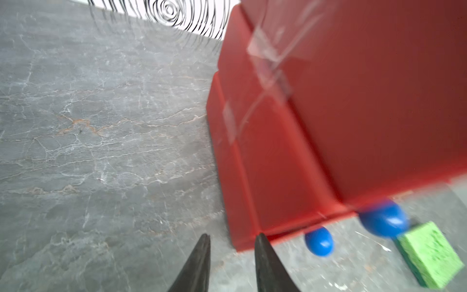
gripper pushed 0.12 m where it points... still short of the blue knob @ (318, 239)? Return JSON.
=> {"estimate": false}
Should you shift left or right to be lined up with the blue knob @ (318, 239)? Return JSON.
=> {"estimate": "right"}
